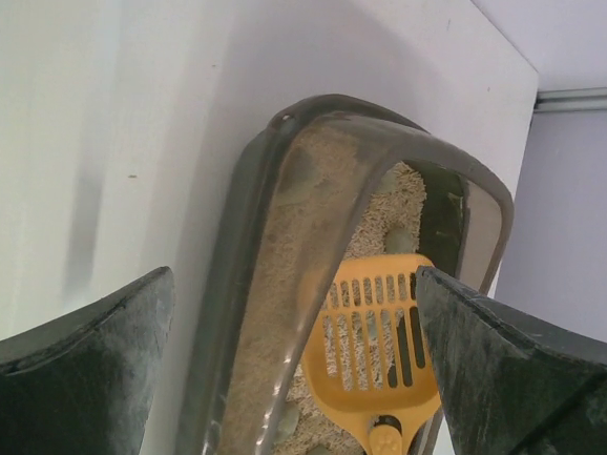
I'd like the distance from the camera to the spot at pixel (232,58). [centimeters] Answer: 26.6 centimeters.
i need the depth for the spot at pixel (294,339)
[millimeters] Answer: 216 millimeters.
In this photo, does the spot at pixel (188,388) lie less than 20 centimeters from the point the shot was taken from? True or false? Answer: False.
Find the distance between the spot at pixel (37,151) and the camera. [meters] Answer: 0.200 meters.
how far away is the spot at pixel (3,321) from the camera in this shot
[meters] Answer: 0.200 meters.
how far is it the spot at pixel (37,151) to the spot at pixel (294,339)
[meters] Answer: 0.161 meters.
